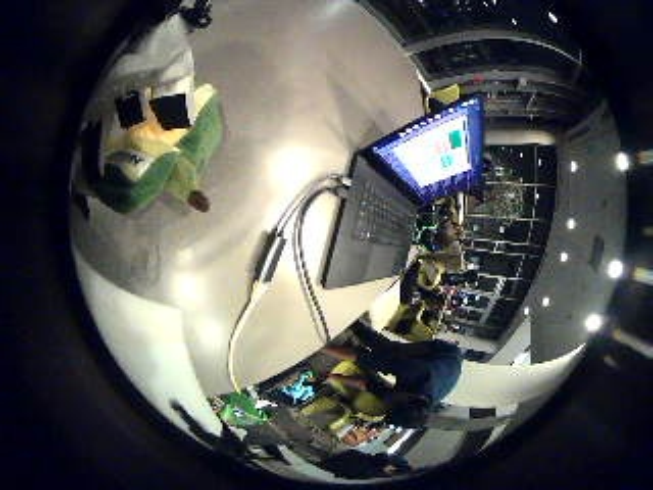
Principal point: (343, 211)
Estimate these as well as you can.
farther from viewpoint pixel (294, 72) vs pixel (470, 174): pixel (470, 174)
farther from viewpoint pixel (317, 186) vs pixel (211, 241): pixel (317, 186)
farther from viewpoint pixel (294, 301) vs pixel (356, 243): pixel (356, 243)
